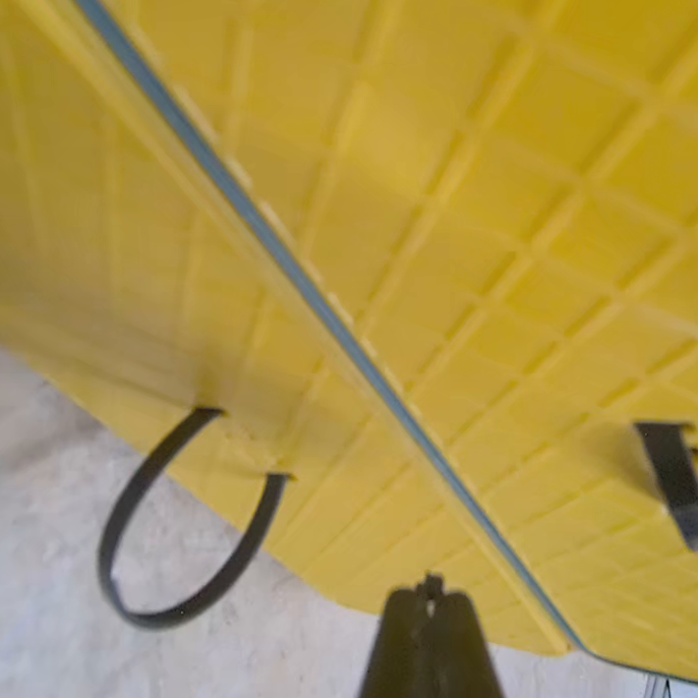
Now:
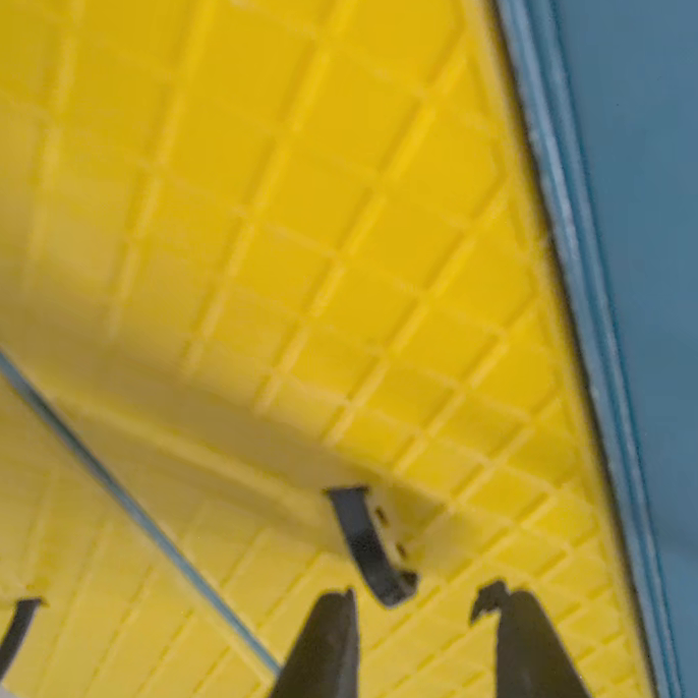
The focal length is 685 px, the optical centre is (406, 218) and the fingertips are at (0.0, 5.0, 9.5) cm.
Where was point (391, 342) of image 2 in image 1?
out of view
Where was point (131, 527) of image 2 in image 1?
[396, 429]
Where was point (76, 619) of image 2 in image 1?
[323, 495]
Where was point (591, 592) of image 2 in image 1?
out of view
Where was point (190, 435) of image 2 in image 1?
[488, 351]
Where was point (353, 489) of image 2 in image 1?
[671, 424]
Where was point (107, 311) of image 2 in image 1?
[420, 213]
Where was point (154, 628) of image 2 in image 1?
[399, 514]
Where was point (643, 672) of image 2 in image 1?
out of view
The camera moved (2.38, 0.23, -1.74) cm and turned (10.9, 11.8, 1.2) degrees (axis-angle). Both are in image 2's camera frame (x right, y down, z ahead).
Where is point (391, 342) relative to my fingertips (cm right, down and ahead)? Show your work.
In image 1: out of view, so can't triangulate
Depth by eye ≈ 8.0 cm
Right of the camera = (x − centre x) × depth ÷ focal length = (391 − 406) × 8.0 ÷ 685 = -0.2 cm
Down from the camera = (y − centre y) × depth ÷ focal length = (342 − 218) × 8.0 ÷ 685 = 1.4 cm
From the fingertips = (right, down, depth) − fingertips = (-0.2, 1.4, 8.0) − (0.0, 5.0, 9.5) = (-0.2, -3.6, -1.5) cm
Is that point where the fingertips would close? no
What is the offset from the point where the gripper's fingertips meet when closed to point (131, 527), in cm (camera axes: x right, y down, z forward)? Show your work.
In image 1: (396, 429)
Lens distortion: small
Corrected for the turn = (396, 429) rotated by (-10.9, -11.8, -1.2) degrees = (251, 592)
Shift in x = 251 − 131 = 120 px
Pixels from centre = 251 − 406 = -155 px
Depth = (focal length × move right − pixels from centre × move ahead) ÷ shift = (685 × 2.38 − (-155) × (-1.74)) ÷ 120 = (1630.3 − 269.7) ÷ 120 = 1360.6 ÷ 120 = 11.3 cm
Right of the camera ≈ -4.5 cm
Down from the camera ≈ 4.8 cm
From the fingertips = (right, down, depth) − fingertips = (-4.5, 4.8, 11.3) − (0.0, 5.0, 9.5) = (-4.5, -0.2, 1.8) cm
Is that point where the fingertips would close? no
